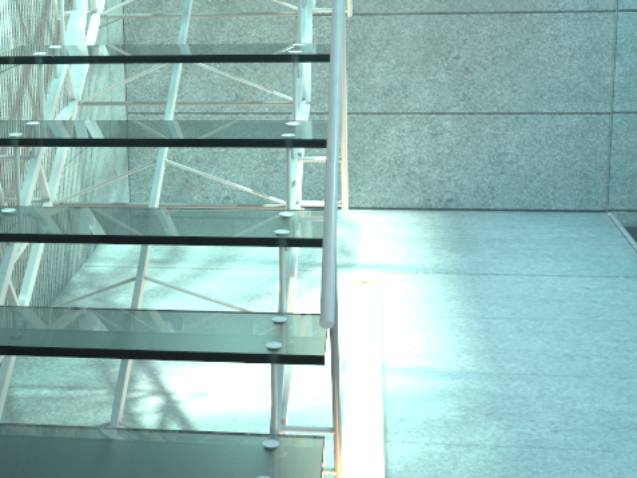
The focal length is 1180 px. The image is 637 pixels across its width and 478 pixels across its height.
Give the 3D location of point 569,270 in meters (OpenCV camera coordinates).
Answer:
(0.85, 0.10, 4.18)

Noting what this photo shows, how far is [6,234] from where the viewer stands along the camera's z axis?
7.97ft

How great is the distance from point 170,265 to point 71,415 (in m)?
1.29

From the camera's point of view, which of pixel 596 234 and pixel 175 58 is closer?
pixel 175 58

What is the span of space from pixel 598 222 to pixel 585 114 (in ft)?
1.43

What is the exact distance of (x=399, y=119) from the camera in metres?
4.87

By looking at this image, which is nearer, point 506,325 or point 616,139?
point 506,325

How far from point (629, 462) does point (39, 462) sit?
137 centimetres

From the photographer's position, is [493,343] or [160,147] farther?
[493,343]

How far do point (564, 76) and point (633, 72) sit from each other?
43cm

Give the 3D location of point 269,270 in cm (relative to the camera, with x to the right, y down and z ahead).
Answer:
(-17, 11, 415)

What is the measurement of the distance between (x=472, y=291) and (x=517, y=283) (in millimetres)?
182

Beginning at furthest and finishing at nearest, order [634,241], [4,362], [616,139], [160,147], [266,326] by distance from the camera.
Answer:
[616,139]
[634,241]
[160,147]
[4,362]
[266,326]

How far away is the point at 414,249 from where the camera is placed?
4.42 m

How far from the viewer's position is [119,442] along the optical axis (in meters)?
2.21

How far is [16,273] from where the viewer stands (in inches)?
133

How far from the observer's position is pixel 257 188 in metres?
4.97

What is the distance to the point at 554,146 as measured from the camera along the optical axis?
487 cm

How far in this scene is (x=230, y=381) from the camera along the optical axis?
10.5 ft

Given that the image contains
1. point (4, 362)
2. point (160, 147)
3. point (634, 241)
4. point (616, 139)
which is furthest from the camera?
point (616, 139)

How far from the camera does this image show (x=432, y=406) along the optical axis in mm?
3059

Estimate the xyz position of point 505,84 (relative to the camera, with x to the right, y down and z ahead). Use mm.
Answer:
(743, -620, 4814)

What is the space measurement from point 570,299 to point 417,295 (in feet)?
1.57
